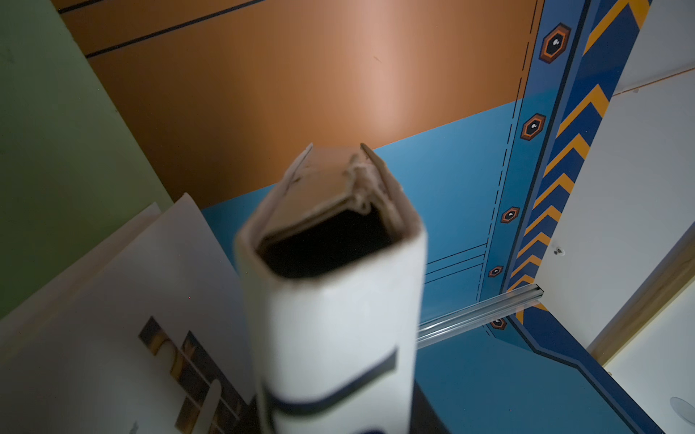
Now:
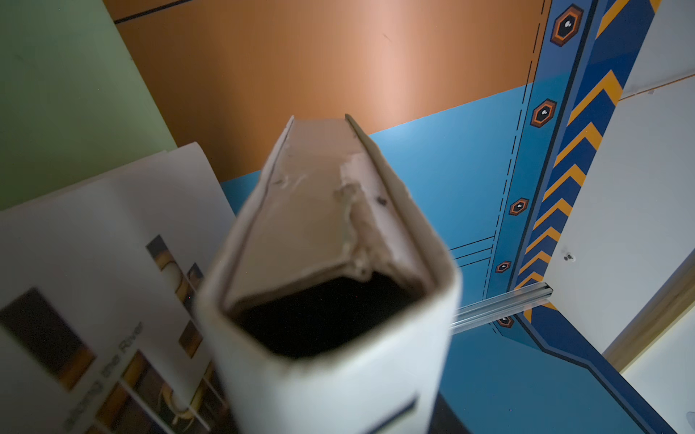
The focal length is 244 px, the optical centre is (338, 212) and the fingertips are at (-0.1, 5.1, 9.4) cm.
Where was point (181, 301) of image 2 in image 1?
[176, 379]
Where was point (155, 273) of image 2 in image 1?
[149, 359]
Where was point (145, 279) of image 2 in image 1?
[139, 368]
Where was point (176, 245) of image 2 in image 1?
[170, 320]
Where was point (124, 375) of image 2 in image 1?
out of view
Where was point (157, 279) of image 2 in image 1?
[150, 367]
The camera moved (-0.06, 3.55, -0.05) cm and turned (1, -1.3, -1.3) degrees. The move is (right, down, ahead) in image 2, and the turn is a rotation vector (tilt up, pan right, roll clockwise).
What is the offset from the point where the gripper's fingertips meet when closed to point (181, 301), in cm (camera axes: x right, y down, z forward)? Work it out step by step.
In image 1: (176, 379)
Lens distortion: small
Without the rotation = (176, 379) rotated by (-1, 1.3, 1.3) degrees = (178, 379)
Shift in y = 379 − 301 = 78 px
Pixels from centre = 379 − 212 = 167 px
Depth = (focal length × move down − pixels from centre × move ahead) / shift = (244 × 3.55 − 167 × (-0.05)) / 78 = (866.2 − (-8.35)) / 78 = 874.55 / 78 = 11.2 cm
Right of the camera ≈ -7.2 cm
Down from the camera ≈ 3.8 cm
Offset = (right, down, depth) − fingertips = (-7.2, 3.8, 11.2) − (-0.1, 5.1, 9.4) = (-7.1, -1.3, 1.8) cm
Between the fingers? no
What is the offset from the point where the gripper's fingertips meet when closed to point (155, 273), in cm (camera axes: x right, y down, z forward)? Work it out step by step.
In image 1: (149, 359)
Lens distortion: small
Without the rotation = (149, 359) rotated by (-1, 1.3, 1.3) degrees = (153, 358)
Shift in y = 358 − 273 = 85 px
Pixels from centre = 358 − 212 = 146 px
Depth = (focal length × move down − pixels from centre × move ahead) / shift = (244 × 3.55 − 146 × (-0.05)) / 85 = (866.2 − (-7.3)) / 85 = 873.5 / 85 = 10.3 cm
Right of the camera ≈ -7.7 cm
Down from the camera ≈ 2.4 cm
Offset = (right, down, depth) − fingertips = (-7.7, 2.4, 10.3) − (-0.1, 5.1, 9.4) = (-7.6, -2.7, 0.9) cm
Between the fingers? no
